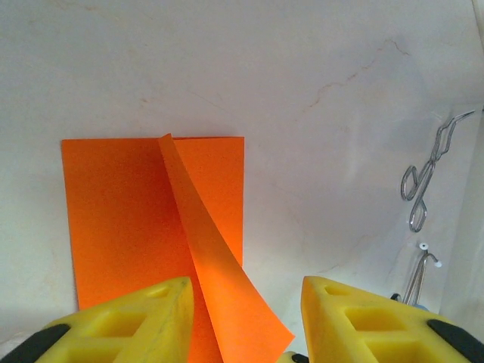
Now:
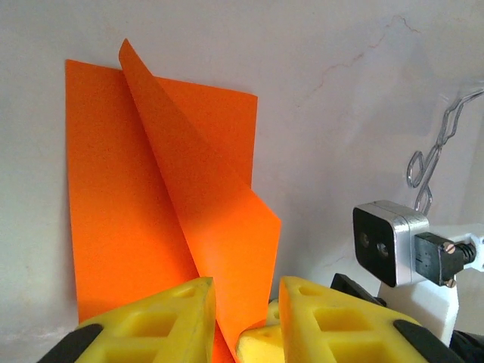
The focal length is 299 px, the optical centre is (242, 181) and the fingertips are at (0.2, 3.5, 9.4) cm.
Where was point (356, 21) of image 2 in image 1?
[349, 44]
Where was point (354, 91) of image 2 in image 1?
[348, 109]
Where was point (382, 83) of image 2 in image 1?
[376, 101]
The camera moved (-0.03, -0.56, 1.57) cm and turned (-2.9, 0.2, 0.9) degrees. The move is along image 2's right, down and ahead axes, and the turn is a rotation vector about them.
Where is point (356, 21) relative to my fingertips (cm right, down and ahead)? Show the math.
Match in image 1: (349, 44)
Lens distortion: small
Without the rotation = (349, 44) rotated by (2.9, -0.2, -0.9) degrees = (348, 24)
Shift in x = 348 - 356 = -8 px, too small to triangulate
Depth ≈ 23.8 cm
Right of the camera ≈ 9.2 cm
Down from the camera ≈ -12.9 cm
From the fingertips = (right, down, depth) - fingertips = (9.2, -12.9, 23.8) - (0.2, 3.5, 9.4) = (9.0, -16.4, 14.4) cm
Would closing now pinch that exact spot? no
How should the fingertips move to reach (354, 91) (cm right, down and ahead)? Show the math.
Match in image 1: (348, 109)
Lens distortion: small
Without the rotation = (348, 109) rotated by (2.9, -0.2, -0.9) degrees = (347, 91)
Shift in x = 347 - 354 = -7 px, too small to triangulate
Depth ≈ 25.1 cm
Right of the camera = (x - centre x) · depth / focal length = (354 - 242) · 25.1 / 299 = 9.4 cm
Down from the camera = (y - centre y) · depth / focal length = (91 - 181) · 25.1 / 299 = -7.6 cm
From the fingertips = (right, down, depth) - fingertips = (9.4, -7.6, 25.1) - (0.2, 3.5, 9.4) = (9.2, -11.1, 15.7) cm
Would closing now pinch that exact spot? no
